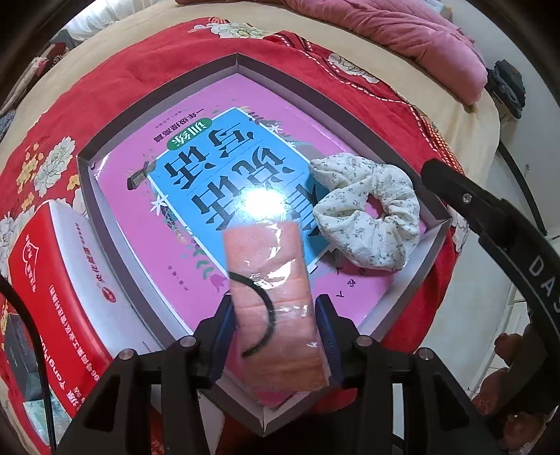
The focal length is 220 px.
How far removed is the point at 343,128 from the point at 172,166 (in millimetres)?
162

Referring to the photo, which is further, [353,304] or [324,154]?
[324,154]

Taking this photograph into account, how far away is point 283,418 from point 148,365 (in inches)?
3.69

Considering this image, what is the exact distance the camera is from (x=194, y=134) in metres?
0.18

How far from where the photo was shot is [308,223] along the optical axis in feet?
0.53

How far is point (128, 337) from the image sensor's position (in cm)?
8.3

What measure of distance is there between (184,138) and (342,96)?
180 mm

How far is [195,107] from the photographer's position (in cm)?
18.5

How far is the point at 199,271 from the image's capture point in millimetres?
148

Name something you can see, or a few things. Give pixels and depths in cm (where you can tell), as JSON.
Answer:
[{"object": "cream flowered scrunchie", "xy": [368, 224], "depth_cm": 13.6}, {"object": "red flowered towel", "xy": [140, 60]}, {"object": "black hair tie", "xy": [268, 305]}, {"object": "pink plastic-wrapped sponge pack", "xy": [277, 266], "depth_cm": 13.0}, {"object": "shallow grey-rimmed box", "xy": [158, 102], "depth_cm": 17.1}]

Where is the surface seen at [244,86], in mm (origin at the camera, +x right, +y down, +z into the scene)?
(-38, -183, 197)

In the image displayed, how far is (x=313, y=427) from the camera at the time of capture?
144 mm

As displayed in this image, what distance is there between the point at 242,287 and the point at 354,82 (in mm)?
281

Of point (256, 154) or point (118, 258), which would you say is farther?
point (256, 154)

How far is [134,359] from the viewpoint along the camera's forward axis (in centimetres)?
6.0

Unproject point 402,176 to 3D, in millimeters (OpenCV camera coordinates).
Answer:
(104, -57, 152)

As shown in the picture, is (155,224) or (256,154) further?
(256,154)

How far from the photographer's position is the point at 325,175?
0.463 feet
